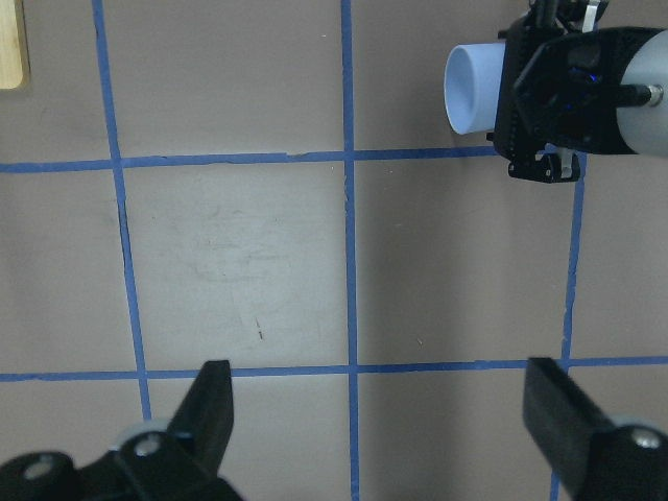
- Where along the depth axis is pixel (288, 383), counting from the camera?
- 55.3 cm
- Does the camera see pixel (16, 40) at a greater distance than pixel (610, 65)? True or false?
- True
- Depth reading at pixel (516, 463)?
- 57.8 cm
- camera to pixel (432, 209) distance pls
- 50.9 cm
